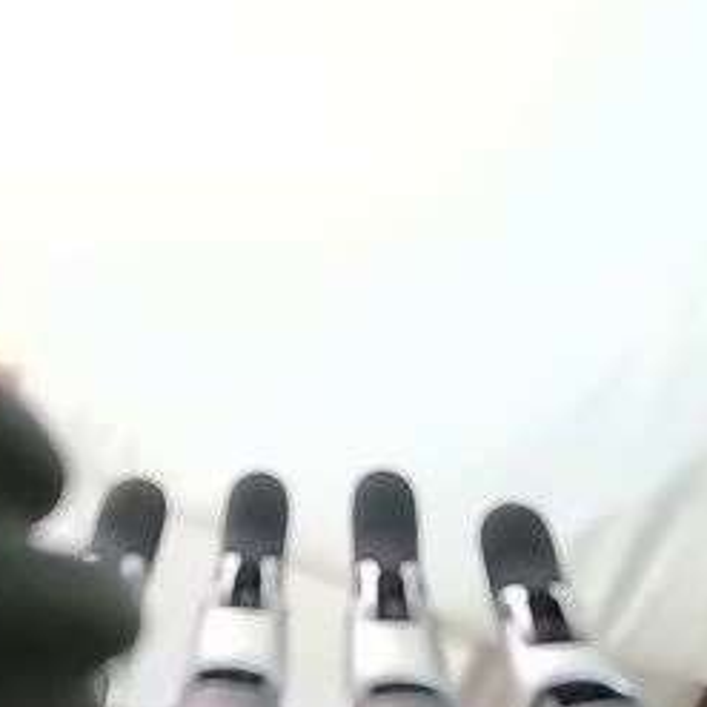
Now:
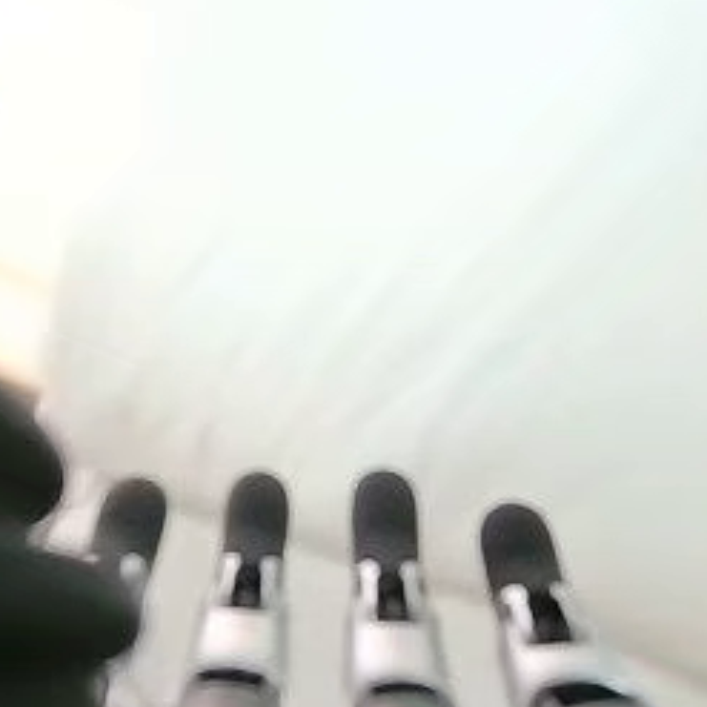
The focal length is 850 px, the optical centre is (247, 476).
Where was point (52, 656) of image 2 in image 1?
on the gripper
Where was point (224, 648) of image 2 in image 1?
on the gripper
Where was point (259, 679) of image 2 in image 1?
on the gripper
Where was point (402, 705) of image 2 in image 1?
on the gripper
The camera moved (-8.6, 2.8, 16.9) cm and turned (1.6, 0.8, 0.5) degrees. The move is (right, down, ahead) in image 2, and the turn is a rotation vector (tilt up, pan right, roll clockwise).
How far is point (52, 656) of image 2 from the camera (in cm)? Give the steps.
Match in image 1: it moves with the camera, so can't triangulate
Depth: about 6.3 cm
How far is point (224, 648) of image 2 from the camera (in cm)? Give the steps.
Match in image 1: it moves with the camera, so can't triangulate
Depth: about 12.6 cm
